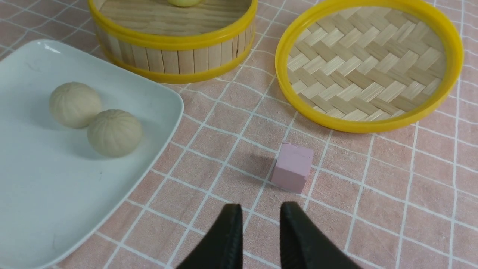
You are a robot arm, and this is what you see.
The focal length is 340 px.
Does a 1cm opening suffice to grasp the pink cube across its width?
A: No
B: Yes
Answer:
A: No
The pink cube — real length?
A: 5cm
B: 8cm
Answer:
A: 5cm
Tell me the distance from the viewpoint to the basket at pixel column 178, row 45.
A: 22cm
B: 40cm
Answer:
B: 40cm
